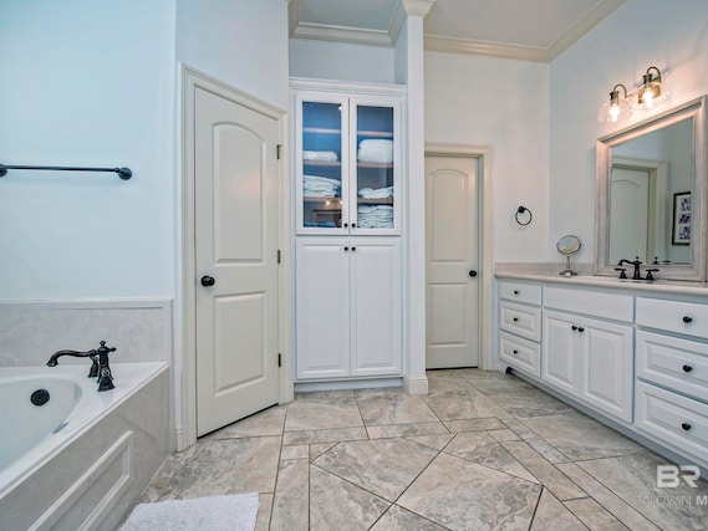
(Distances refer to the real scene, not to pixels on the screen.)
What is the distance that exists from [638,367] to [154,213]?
2608mm

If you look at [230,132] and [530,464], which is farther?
[230,132]

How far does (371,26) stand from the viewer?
8.82ft

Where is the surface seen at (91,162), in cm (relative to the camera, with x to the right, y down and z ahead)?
(-134, -53, 173)

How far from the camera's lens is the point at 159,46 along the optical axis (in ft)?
5.75

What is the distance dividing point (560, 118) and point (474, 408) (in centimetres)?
253

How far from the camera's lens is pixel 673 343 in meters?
1.52

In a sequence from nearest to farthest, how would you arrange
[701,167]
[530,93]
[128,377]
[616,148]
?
1. [128,377]
2. [701,167]
3. [616,148]
4. [530,93]

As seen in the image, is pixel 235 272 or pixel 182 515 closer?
pixel 182 515

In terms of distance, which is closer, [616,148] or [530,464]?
[530,464]

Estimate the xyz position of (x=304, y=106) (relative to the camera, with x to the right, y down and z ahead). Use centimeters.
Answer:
(-36, -116, 243)

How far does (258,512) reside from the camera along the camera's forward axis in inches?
51.3

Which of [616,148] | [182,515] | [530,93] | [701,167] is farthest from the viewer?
[530,93]

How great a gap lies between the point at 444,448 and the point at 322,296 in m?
1.24

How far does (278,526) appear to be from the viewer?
1.24m

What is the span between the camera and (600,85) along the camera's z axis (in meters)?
2.52

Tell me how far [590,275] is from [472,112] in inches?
65.8

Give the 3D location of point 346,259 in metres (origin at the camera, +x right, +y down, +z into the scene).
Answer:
(-0.05, -0.05, 2.47)

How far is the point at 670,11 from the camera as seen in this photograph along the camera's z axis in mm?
2019

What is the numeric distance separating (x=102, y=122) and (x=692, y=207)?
128 inches

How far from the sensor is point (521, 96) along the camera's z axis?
298 centimetres

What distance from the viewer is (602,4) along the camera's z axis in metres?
2.41

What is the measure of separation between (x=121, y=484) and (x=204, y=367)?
63cm
